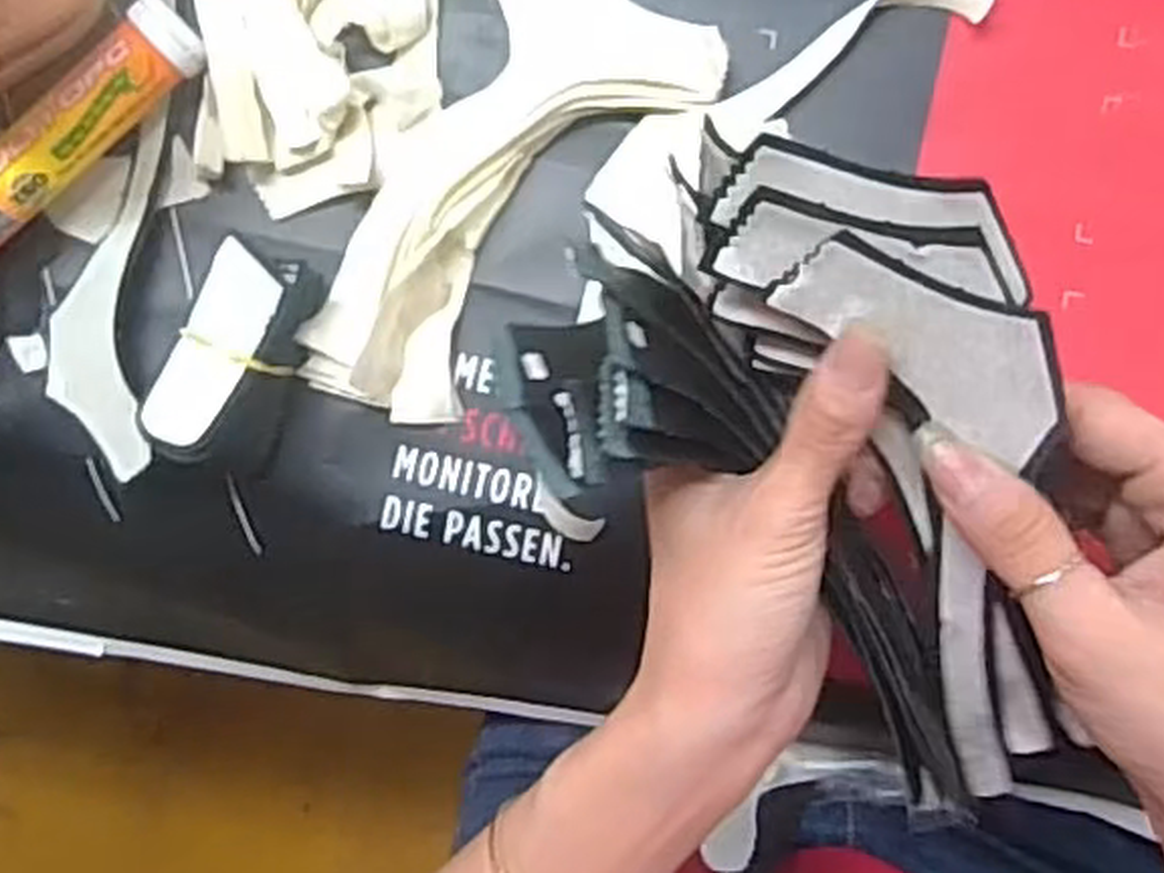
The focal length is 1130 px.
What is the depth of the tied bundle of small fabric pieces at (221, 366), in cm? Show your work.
Opposite edges: (288, 259), (189, 463)
Actual size: about 8.1 cm
Size in pixels = sqrt((288 - 189)^2 + (463 - 259)^2) = 227 px
Distance = focal length * actual size / size in pixels = 1130 * 8.1 / 227 = 40.3 cm
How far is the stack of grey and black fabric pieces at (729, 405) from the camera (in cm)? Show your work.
Opposite edges: (915, 178), (915, 805)
Actual size: about 17.2 cm
Size in pixels = 805 - 178 = 627 px
Distance = focal length * actual size / size in pixels = 1130 * 17.2 / 627 = 31.0 cm
